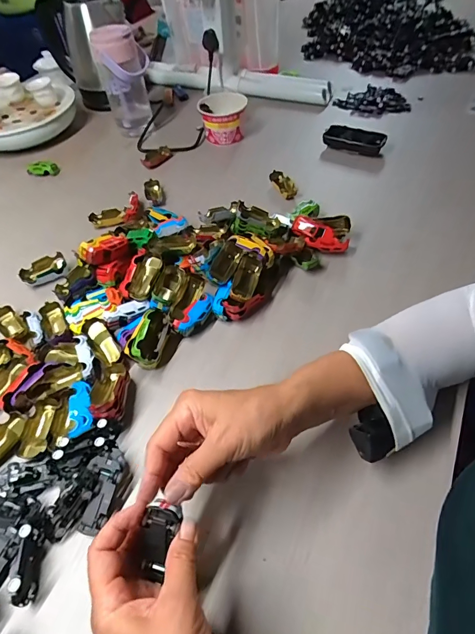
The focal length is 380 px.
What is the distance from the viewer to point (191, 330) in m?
0.474

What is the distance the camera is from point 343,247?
53.1cm

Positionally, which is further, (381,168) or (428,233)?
(428,233)

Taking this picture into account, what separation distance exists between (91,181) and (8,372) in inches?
16.73

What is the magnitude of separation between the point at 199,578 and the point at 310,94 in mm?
823

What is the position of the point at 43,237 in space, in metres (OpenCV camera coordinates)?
(-0.322, -0.133, 0.639)

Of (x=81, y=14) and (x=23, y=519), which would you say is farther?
(x=81, y=14)

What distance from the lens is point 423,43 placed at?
70.4 cm

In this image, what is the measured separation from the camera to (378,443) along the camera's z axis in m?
0.335

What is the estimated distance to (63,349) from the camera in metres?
0.473

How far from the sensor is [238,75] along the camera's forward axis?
83.2 cm

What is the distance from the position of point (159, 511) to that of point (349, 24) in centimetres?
94.1

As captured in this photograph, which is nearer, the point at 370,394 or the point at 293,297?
the point at 370,394

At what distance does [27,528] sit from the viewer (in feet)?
1.083

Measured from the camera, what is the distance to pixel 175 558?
0.265 metres

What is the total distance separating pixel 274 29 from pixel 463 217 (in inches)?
23.75

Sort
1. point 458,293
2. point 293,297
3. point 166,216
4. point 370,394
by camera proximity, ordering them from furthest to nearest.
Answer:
point 166,216
point 293,297
point 458,293
point 370,394

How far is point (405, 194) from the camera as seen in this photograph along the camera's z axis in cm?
70.7

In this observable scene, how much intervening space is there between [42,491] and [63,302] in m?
0.242

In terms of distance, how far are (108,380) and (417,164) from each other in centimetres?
61.1

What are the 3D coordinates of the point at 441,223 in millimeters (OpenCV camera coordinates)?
(407, -186, 765)

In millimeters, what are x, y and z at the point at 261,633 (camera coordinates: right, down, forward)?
(19, 244, 296)

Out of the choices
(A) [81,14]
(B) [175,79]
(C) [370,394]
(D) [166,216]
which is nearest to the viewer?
(C) [370,394]
